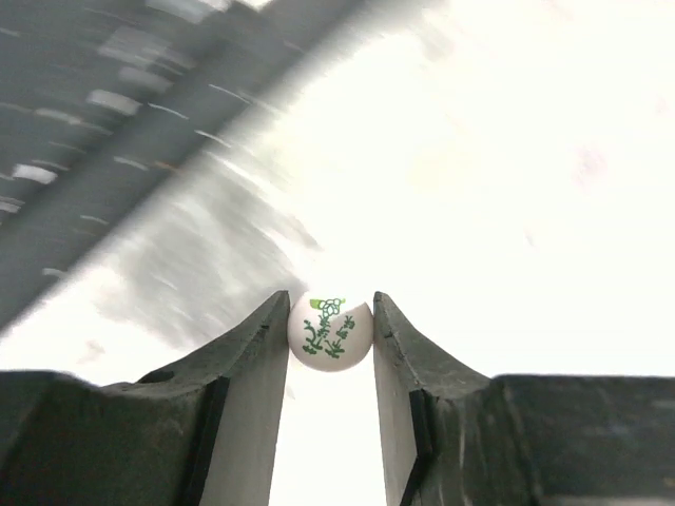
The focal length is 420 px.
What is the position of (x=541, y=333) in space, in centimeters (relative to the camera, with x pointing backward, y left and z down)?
(-24.0, -11.4, 4.8)

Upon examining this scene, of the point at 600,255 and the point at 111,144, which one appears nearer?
the point at 111,144

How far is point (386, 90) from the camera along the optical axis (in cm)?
16.3

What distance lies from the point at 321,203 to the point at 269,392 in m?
0.090

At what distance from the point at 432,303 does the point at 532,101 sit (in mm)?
104

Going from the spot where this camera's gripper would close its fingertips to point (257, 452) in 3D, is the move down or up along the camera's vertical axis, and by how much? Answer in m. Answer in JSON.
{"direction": "down", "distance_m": 0.028}

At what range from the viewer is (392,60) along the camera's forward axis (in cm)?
15.9

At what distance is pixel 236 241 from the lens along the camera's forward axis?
6.89 inches

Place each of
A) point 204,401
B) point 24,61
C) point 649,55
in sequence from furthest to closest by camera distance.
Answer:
1. point 649,55
2. point 24,61
3. point 204,401

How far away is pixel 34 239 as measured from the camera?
0.158 meters

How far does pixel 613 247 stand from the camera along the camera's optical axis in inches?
8.88

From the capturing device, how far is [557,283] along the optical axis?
8.93 inches

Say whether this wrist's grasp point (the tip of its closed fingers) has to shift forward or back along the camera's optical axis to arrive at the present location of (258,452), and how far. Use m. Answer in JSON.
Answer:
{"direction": "back", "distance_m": 0.054}

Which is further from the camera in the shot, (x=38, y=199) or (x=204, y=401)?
(x=38, y=199)

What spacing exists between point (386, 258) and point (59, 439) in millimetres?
166

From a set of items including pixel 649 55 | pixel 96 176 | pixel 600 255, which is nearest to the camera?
pixel 96 176

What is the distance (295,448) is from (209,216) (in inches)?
5.67

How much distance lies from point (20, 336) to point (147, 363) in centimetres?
5.0

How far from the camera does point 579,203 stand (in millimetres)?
208

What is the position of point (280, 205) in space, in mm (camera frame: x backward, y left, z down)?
(-172, 27, -19)

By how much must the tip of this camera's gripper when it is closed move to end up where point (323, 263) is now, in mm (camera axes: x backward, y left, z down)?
(-39, 5, -13)

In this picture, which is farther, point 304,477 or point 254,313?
point 304,477

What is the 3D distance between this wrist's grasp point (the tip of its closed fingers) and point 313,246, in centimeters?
4.1

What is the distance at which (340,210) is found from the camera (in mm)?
179

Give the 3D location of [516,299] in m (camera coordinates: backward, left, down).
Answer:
(-0.225, -0.093, 0.027)

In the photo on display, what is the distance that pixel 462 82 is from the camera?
16.9 cm

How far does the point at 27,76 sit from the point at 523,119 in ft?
0.618
